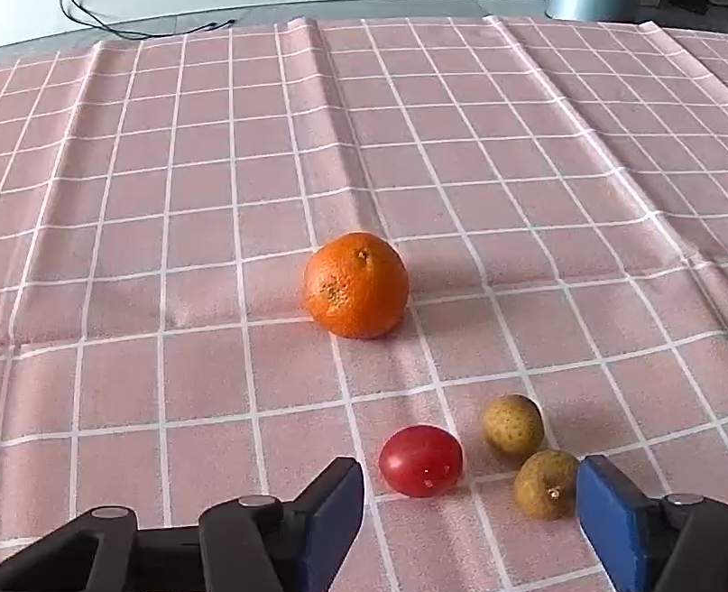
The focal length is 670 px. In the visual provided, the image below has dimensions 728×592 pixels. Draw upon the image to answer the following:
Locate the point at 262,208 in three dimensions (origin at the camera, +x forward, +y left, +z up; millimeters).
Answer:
(364, 56, 48)

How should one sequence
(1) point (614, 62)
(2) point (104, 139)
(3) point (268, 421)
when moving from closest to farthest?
(3) point (268, 421) → (2) point (104, 139) → (1) point (614, 62)

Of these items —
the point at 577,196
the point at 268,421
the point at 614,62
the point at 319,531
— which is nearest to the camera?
the point at 319,531

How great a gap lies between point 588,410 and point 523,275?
0.08 m

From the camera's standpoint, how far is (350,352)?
0.962 ft

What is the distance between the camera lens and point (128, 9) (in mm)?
1518

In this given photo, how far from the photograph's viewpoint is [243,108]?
0.44 meters

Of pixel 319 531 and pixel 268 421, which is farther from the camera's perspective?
pixel 268 421

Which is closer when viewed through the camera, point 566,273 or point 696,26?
point 566,273

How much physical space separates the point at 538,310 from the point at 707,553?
24.0 cm

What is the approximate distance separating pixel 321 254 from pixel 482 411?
0.10m

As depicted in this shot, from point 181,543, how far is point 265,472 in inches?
6.23

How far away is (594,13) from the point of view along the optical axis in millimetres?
1546

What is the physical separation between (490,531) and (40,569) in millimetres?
184

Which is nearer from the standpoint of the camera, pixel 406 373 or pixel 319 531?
pixel 319 531

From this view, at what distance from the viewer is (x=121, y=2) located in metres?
1.50

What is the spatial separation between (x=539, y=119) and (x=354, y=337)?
0.24m

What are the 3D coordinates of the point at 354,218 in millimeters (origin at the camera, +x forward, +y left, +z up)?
(353, 6, 40)

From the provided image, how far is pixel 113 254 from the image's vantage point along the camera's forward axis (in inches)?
13.27

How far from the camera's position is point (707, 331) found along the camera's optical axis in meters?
0.30

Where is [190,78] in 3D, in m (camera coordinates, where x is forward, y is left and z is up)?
(0.474, 0.133, 0.160)

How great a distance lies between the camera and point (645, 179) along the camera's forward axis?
0.40m

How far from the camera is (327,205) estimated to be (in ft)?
1.20
